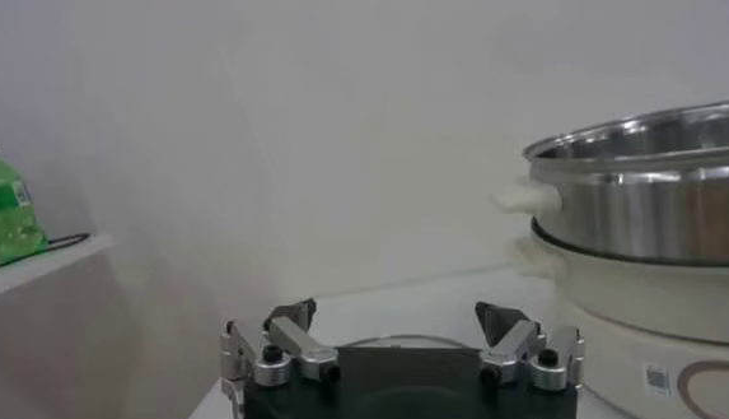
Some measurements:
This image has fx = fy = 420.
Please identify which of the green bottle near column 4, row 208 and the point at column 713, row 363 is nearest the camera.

the point at column 713, row 363

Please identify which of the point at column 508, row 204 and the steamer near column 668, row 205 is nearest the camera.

the steamer near column 668, row 205

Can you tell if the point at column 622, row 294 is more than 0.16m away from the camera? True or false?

true

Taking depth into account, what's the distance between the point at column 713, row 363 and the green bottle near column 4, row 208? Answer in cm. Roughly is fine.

79cm

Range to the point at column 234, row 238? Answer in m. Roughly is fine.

0.76m

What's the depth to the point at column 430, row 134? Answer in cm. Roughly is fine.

66cm

